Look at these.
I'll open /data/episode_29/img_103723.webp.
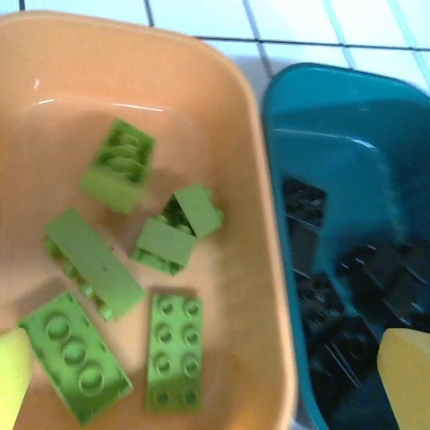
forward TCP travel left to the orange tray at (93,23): 16.3 centimeters
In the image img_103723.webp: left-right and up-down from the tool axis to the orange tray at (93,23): left: 6.3 centimeters and up: 8.3 centimeters
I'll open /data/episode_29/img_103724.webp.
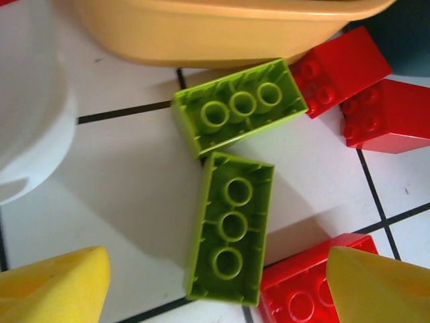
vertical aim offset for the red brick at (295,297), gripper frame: down: 3.6 centimeters
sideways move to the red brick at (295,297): right: 3.6 centimeters
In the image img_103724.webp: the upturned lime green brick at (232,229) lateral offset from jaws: right: 0.7 centimeters
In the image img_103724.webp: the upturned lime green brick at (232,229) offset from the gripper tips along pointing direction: 2.9 centimeters
